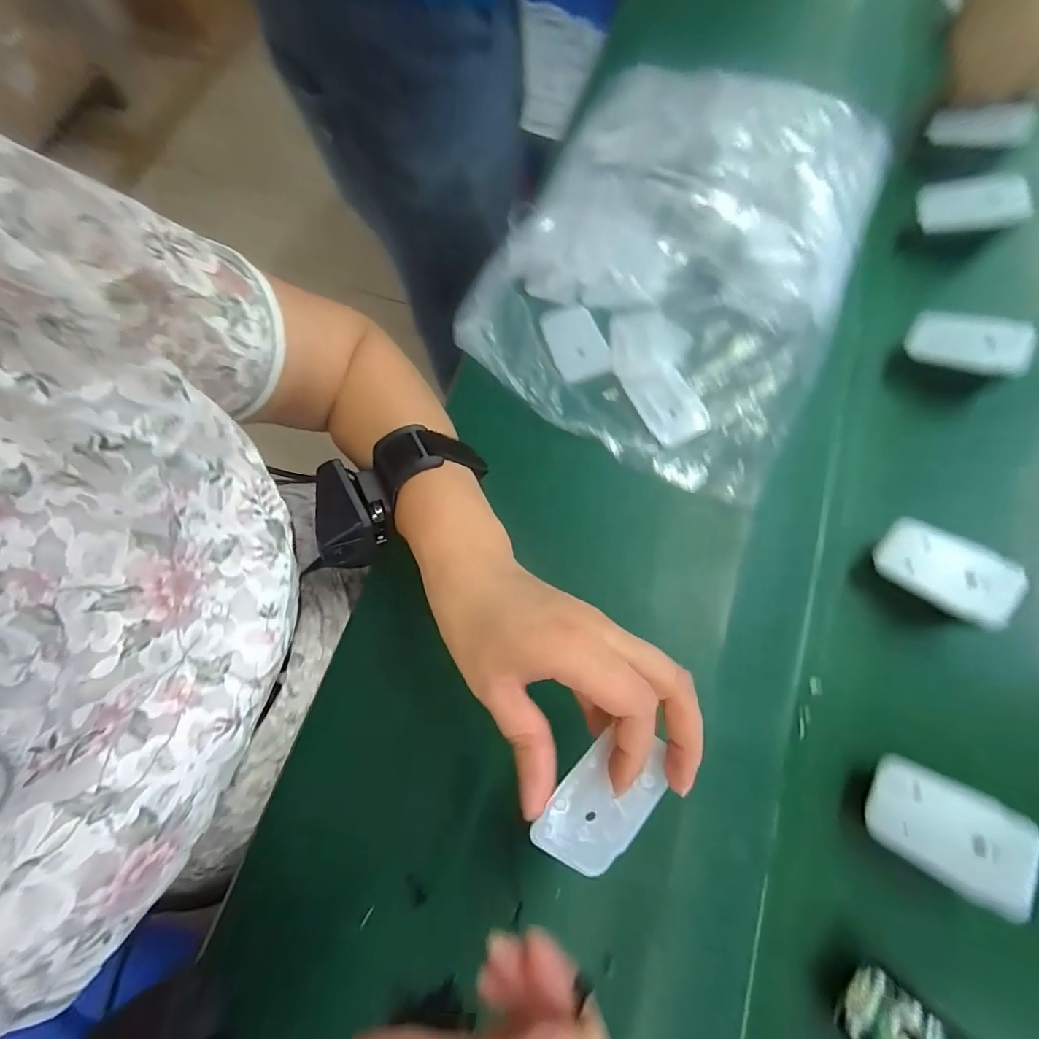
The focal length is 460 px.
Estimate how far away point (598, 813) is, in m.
0.206
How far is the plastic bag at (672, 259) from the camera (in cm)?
36.1
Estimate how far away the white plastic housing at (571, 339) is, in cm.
37.4
